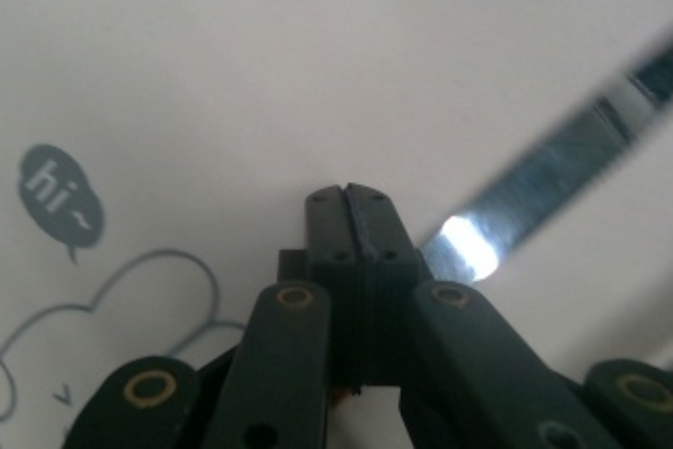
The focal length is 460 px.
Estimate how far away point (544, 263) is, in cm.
10.8
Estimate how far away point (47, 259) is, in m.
0.119
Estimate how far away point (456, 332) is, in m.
0.062
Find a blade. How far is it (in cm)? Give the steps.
Pixel: (506, 212)
Edges: (562, 125), (601, 169)
Size in the image = √((601 - 562)² + (169 - 125)²) = 59 px
True size ≈ 1.4 cm
Distance from the camera = focal length · true size / size in the image = 460 · 1.4 / 59 = 10.9 cm
